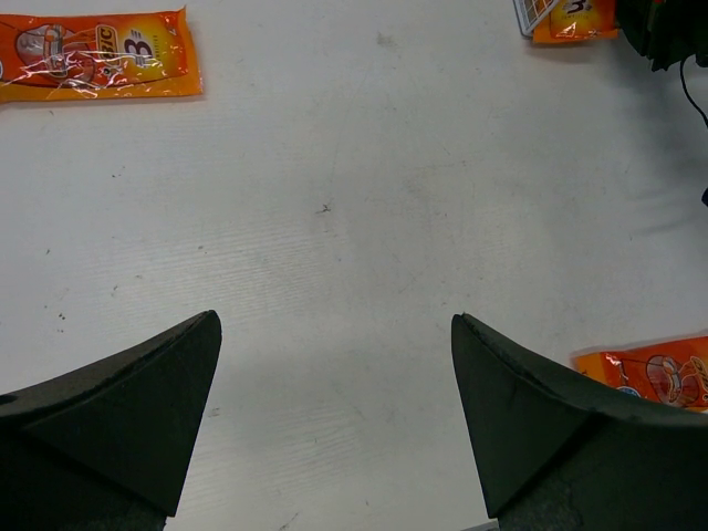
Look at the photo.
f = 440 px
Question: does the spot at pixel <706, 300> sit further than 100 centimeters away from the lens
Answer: No

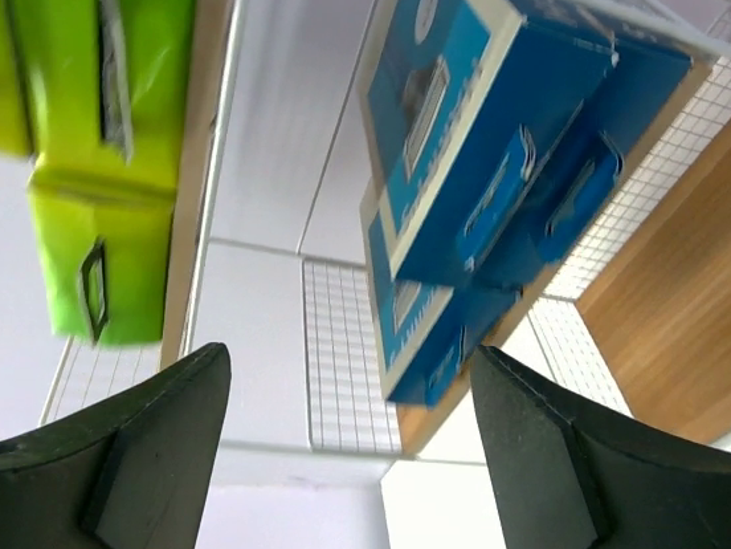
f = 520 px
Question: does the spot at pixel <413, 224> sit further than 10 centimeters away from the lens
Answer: Yes

